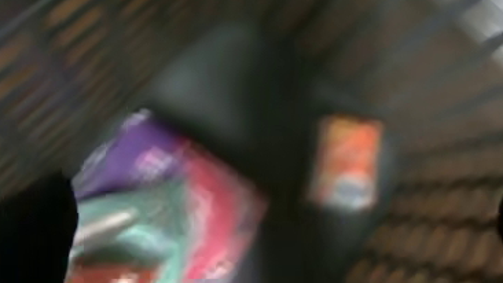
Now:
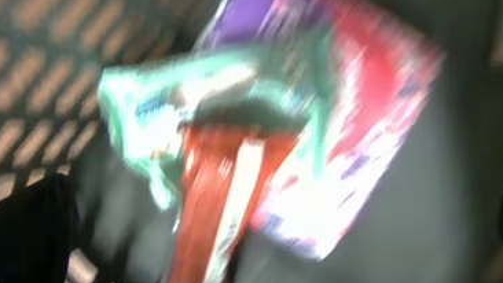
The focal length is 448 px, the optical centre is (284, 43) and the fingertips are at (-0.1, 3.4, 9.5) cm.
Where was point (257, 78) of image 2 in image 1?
[134, 222]
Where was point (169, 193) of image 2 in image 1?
out of view
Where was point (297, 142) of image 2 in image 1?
[161, 274]
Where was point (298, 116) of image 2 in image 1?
[164, 252]
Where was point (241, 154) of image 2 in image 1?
out of view
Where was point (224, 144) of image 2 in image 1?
[105, 278]
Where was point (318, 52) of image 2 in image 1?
[179, 199]
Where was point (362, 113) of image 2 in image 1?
[208, 247]
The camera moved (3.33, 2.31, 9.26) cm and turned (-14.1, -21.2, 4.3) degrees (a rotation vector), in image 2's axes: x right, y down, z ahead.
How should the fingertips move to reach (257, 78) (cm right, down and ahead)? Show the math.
In image 1: (134, 222)
Lens distortion: small
With the camera's turn undone = (134, 222) rotated by (14.1, 21.2, -4.3) degrees = (318, 101)
Parallax in x = 318 - 257 = 61 px
Pixels from centre = 318 - 284 = 34 px
Depth = (focal length * move right - pixels from centre * move ahead) / parallax = (448 * 3.33 - 34 * 9.26) / 61 = (1491.84 - 314.84) / 61 = 1177 / 61 = 19.3 cm
Right of the camera = (x - centre x) * depth / focal length = (257 - 284) * 19.3 / 448 = -1.2 cm
Down from the camera = (y - centre y) * depth / focal length = (78 - 43) * 19.3 / 448 = 1.5 cm
Offset = (right, down, depth) - fingertips = (-1.2, 1.5, 19.3) - (-0.1, 3.4, 9.5) = (-1.1, -1.9, 9.8) cm
Would closing now pinch that exact spot? no
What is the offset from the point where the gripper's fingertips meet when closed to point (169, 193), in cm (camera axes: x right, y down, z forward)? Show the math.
In image 1: out of view, so can't triangulate
Depth ≈ 20.1 cm
Right of the camera = (x - centre x) * depth / focal length = (169 - 284) * 20.1 / 448 = -5.2 cm
Down from the camera = (y - centre y) * depth / focal length = (193 - 43) * 20.1 / 448 = 6.7 cm
Offset = (right, down, depth) - fingertips = (-5.2, 6.7, 20.1) - (-0.1, 3.4, 9.5) = (-5.1, 3.3, 10.6) cm
Would closing now pinch that exact spot? no
